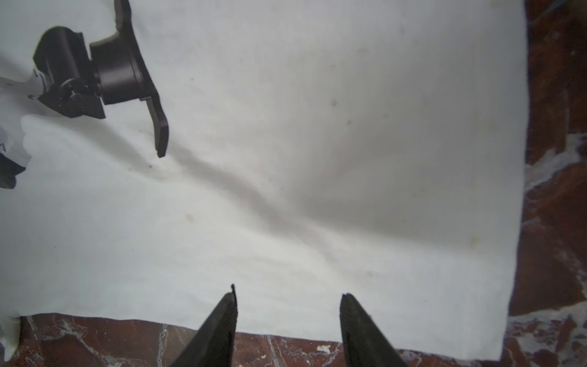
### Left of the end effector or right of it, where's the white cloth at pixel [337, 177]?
right

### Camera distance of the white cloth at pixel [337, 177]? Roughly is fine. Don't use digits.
thirteen centimetres

